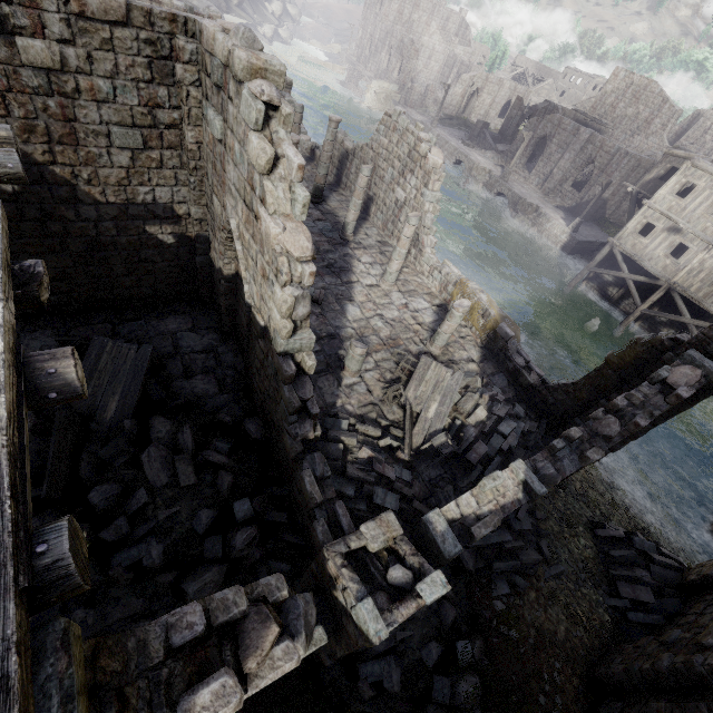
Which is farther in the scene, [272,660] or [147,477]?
[147,477]

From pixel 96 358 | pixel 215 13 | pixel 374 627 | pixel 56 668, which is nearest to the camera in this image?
pixel 56 668

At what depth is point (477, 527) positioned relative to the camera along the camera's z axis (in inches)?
271

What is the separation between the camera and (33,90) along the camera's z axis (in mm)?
6516

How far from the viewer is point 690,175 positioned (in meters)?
21.7

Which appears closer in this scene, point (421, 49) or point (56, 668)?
point (56, 668)

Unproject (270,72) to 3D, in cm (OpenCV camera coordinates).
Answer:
(-140, -459, 577)

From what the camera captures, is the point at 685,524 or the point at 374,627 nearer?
the point at 374,627

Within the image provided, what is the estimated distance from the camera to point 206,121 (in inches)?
301

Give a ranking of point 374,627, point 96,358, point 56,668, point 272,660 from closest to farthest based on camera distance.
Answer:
point 56,668 → point 272,660 → point 374,627 → point 96,358

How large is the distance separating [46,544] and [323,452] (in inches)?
275

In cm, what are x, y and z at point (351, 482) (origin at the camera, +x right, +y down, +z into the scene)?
(-11, 287, 809)

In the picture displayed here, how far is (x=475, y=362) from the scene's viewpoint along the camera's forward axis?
538 inches

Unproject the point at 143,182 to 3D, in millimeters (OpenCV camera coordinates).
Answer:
(-5040, -4119, 8422)

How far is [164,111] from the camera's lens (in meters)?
7.69

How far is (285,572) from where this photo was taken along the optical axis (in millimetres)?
7016

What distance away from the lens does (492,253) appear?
29.9 metres

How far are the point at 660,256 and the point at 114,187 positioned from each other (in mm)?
29735

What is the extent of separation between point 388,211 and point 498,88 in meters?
55.5

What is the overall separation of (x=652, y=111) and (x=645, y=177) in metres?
34.2

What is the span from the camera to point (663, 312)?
23625 mm

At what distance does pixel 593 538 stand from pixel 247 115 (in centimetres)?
1467

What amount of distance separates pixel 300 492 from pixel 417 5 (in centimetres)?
8329
